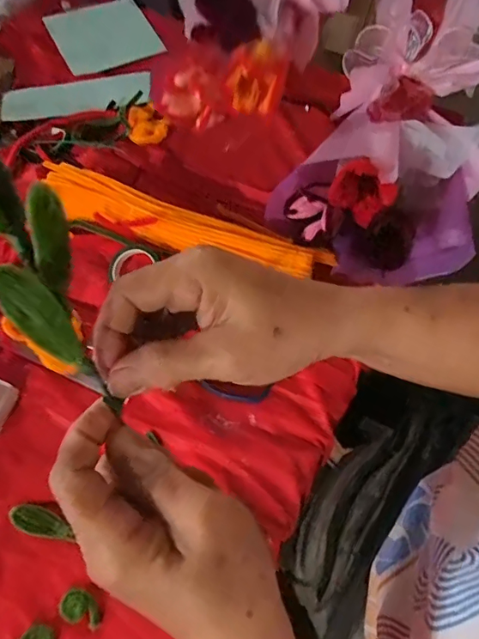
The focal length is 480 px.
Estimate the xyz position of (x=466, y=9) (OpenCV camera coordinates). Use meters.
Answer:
(0.271, -0.369, 0.570)

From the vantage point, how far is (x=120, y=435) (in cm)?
21.4

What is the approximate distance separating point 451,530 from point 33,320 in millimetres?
245

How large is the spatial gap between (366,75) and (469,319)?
37.4 cm

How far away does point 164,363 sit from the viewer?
0.219 m

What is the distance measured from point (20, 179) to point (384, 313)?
46.7cm

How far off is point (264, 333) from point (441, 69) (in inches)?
18.39

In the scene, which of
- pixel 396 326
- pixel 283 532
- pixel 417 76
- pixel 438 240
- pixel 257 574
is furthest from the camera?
pixel 417 76

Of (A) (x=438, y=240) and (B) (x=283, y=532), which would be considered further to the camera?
(A) (x=438, y=240)

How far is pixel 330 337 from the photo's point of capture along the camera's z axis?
0.231 m

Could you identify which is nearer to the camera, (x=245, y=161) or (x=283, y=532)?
(x=283, y=532)

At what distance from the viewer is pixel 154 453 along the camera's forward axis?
214 mm

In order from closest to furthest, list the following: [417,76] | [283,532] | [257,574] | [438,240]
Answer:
[257,574] < [283,532] < [438,240] < [417,76]

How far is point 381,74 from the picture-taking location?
1.742ft

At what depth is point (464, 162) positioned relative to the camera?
471 millimetres

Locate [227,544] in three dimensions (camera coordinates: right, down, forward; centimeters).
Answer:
(-0.5, 9.1, 19.4)

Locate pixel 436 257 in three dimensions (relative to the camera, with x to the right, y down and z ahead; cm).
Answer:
(19.8, -6.3, 48.1)

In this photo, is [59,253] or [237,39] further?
[237,39]

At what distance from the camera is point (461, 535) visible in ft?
0.857

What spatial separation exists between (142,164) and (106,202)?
0.097 meters

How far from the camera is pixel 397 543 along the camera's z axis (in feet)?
1.011

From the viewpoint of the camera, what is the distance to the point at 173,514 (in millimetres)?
198

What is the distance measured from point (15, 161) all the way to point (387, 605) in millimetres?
571
